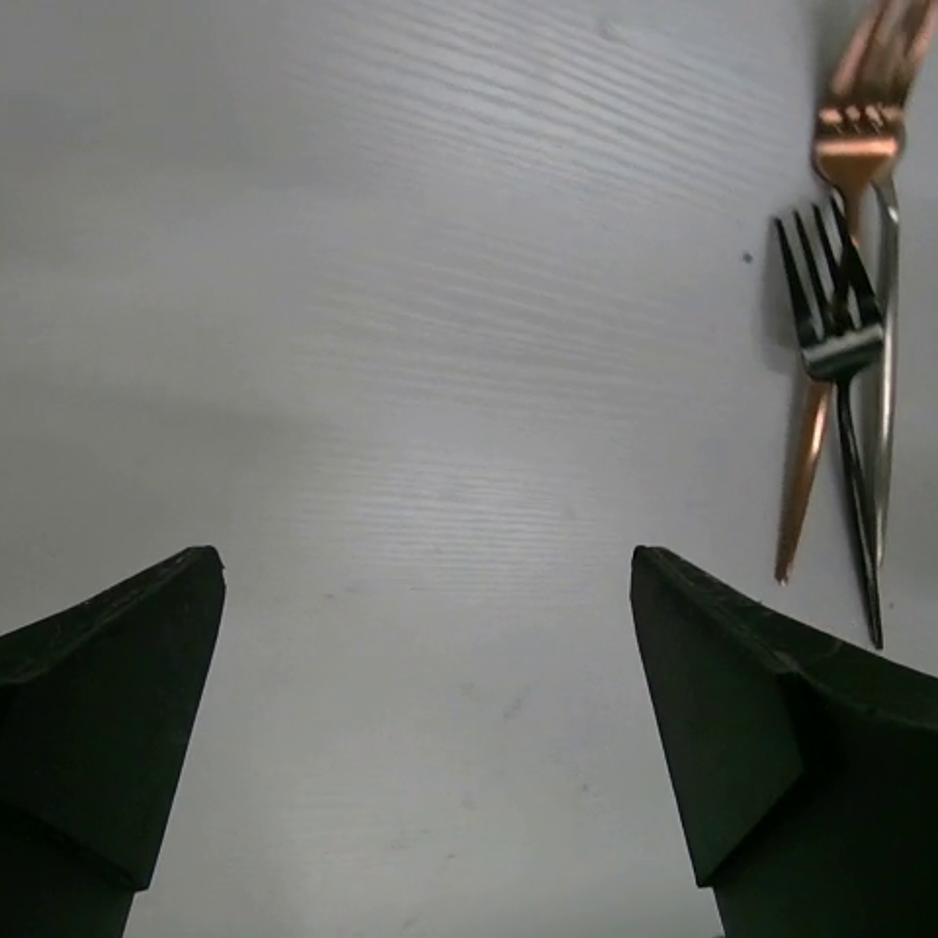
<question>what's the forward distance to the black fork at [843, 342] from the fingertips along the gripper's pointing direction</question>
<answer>118 mm from the fingertips.</answer>
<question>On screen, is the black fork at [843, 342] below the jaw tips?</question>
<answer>No.</answer>
